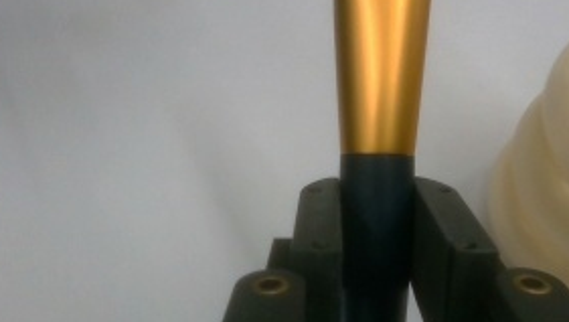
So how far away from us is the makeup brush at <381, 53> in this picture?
7.9 cm

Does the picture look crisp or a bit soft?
a bit soft and grainy

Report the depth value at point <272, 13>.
31.1 cm

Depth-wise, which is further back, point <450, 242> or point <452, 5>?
Point <452, 5>

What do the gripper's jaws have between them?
a black and gold brush-like handle

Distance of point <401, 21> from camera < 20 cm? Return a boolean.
True

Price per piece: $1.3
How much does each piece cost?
$1.3

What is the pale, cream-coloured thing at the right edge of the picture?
a rounded, ridged object, partly cut off

